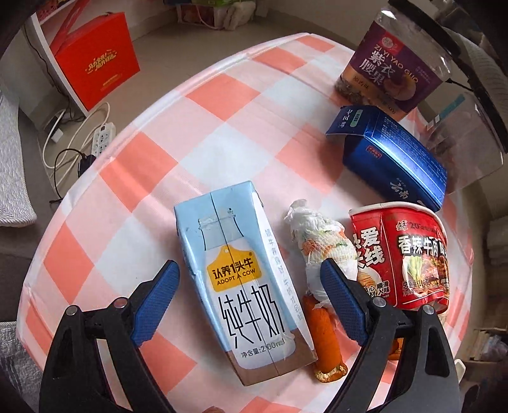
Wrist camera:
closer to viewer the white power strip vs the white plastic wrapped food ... The white plastic wrapped food
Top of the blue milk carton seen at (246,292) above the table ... 1.5 inches
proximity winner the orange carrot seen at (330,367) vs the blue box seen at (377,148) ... The orange carrot
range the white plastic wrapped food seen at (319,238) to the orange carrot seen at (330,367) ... 4.1 inches
